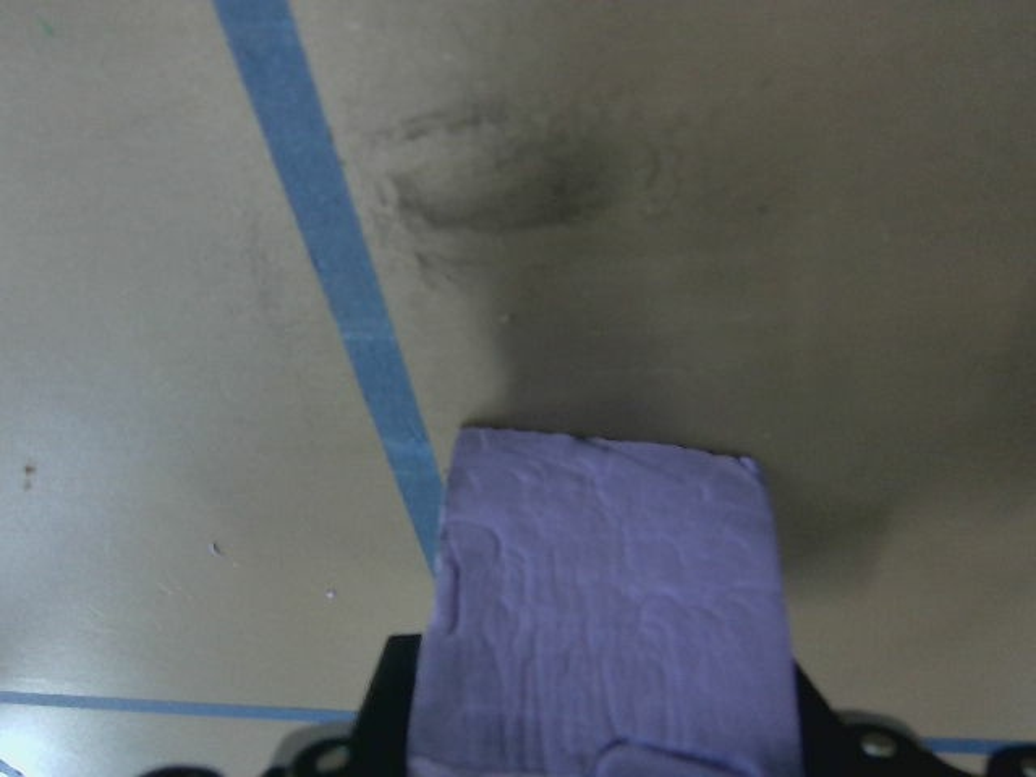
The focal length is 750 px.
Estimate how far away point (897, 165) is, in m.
0.101
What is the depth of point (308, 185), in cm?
11.3
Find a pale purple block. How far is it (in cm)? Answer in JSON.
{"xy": [606, 640], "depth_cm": 11.3}
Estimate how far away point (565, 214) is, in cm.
11.2
